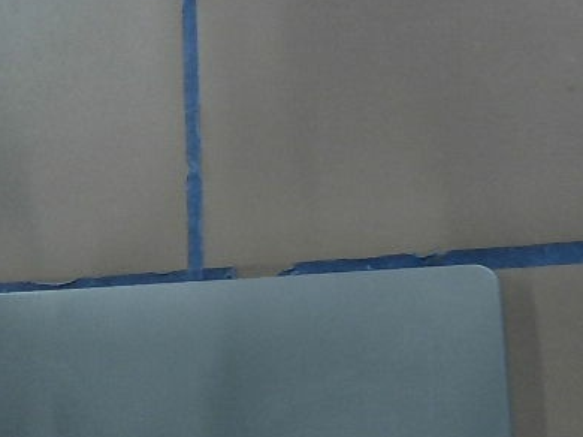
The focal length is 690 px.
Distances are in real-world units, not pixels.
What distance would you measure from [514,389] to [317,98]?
17.3 cm

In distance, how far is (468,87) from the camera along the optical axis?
1.072 feet

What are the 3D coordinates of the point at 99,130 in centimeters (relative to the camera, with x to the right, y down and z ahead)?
(-11.4, -5.2, 42.1)

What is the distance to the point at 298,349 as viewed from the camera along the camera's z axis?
0.346m

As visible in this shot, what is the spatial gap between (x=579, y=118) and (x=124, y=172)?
0.826ft

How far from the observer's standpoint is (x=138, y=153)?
1.337 ft

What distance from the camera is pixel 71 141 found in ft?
1.409

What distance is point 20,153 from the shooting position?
446 mm

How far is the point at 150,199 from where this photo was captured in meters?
0.401

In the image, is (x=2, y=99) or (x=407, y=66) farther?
(x=2, y=99)

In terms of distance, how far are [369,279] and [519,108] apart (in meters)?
0.108

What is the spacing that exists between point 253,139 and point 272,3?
0.076m

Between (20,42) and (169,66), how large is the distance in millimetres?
117

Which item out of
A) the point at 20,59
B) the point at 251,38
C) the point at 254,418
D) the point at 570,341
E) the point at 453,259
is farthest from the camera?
the point at 20,59

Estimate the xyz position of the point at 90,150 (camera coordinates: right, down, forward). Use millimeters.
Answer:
(-119, -41, 423)

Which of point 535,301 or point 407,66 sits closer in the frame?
point 535,301

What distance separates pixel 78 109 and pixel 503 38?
255 millimetres

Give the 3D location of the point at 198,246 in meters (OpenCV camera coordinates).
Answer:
(-0.050, 0.015, 0.385)

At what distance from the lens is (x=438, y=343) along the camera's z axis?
31.6 centimetres

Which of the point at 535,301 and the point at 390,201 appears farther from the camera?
the point at 390,201

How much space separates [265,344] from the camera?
1.162 ft

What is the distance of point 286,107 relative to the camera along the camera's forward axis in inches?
14.51

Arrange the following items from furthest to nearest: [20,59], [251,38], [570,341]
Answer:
1. [20,59]
2. [251,38]
3. [570,341]
